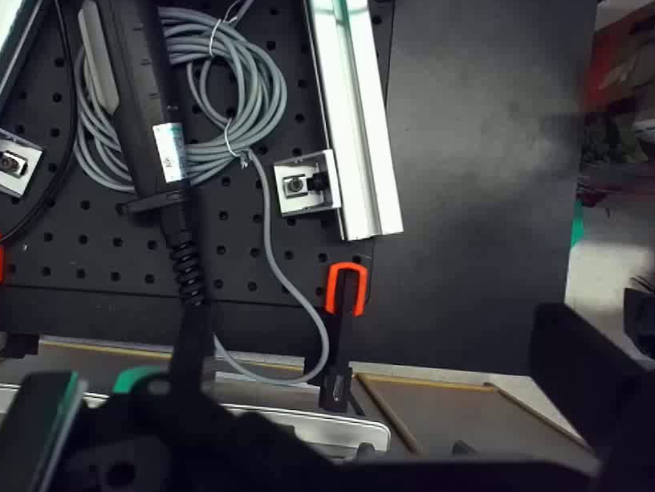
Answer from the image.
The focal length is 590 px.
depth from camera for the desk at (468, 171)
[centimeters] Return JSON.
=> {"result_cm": 48.0}
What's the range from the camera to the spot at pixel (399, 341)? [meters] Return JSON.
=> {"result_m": 0.471}
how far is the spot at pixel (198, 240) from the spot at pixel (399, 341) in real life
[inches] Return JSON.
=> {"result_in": 7.1}
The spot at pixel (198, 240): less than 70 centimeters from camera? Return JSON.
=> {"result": true}
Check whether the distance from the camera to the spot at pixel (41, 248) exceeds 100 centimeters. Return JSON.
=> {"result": false}
